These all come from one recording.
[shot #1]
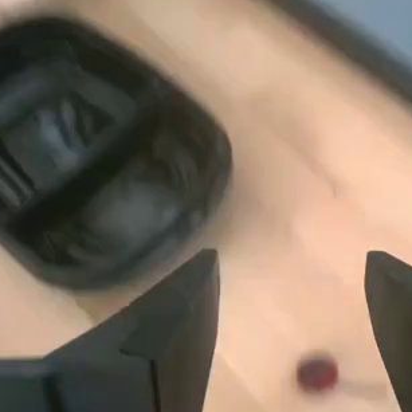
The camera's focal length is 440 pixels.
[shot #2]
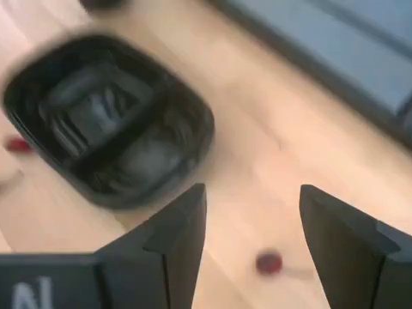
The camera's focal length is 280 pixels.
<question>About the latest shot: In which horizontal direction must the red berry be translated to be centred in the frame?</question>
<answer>left</answer>
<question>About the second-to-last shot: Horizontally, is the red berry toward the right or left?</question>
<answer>right</answer>
